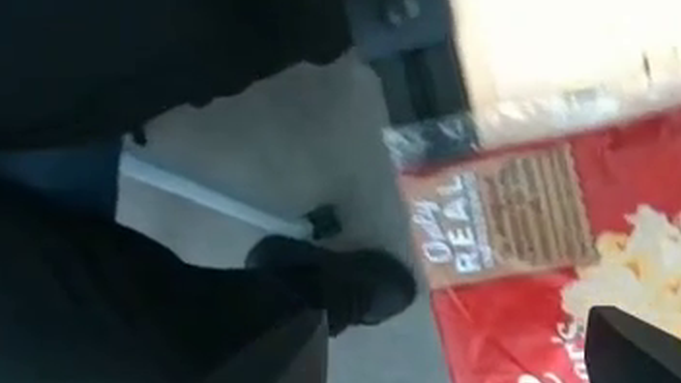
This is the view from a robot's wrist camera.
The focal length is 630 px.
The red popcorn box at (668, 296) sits 15 centimeters from the camera.
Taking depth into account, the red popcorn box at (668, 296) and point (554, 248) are 3 centimeters apart.
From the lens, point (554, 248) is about 15 centimeters away.
